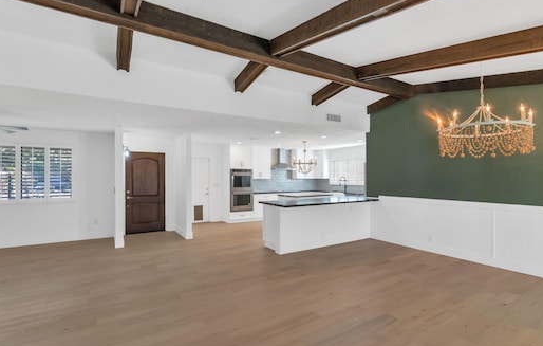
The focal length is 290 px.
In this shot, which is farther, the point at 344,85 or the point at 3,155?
the point at 3,155

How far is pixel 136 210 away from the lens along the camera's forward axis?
753 cm

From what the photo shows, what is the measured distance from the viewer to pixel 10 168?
6.16 meters

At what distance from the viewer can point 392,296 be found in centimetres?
337

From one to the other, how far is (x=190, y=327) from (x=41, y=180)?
5619 millimetres

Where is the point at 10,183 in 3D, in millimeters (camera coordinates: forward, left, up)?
(6146, 5251, -229)

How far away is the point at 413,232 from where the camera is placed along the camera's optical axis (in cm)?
564

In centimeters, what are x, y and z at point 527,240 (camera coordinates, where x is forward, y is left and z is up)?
(415, -381, -101)

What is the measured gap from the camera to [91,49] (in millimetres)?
3719

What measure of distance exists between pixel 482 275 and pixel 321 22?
13.3 feet

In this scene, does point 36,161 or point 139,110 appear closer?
point 139,110

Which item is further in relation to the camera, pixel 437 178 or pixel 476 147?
pixel 437 178

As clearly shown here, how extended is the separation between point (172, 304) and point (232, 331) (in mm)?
967

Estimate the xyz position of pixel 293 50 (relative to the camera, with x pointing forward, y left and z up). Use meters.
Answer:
(3.38, -0.25, 1.38)

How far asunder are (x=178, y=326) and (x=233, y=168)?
21.2ft

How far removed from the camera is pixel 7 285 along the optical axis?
3946 mm

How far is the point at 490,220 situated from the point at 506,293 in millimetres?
1483

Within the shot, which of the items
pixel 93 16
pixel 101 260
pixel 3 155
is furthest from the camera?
pixel 3 155

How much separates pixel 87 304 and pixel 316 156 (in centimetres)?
874

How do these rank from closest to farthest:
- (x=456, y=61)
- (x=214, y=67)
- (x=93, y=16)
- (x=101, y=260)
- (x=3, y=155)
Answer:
(x=93, y=16)
(x=456, y=61)
(x=214, y=67)
(x=101, y=260)
(x=3, y=155)

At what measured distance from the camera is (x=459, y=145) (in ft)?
12.5

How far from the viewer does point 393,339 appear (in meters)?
2.49

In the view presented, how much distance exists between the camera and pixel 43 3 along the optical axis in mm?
2551
